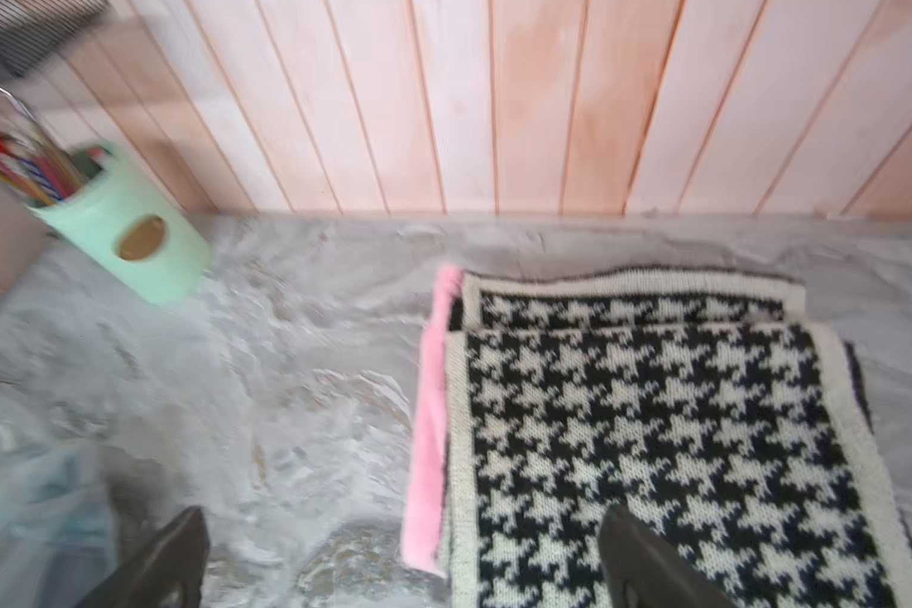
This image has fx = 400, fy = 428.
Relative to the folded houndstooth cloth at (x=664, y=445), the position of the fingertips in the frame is lower.
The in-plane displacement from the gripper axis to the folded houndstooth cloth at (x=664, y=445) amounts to 15cm to the right and 8cm down.
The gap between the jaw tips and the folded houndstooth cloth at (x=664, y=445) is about 20cm.
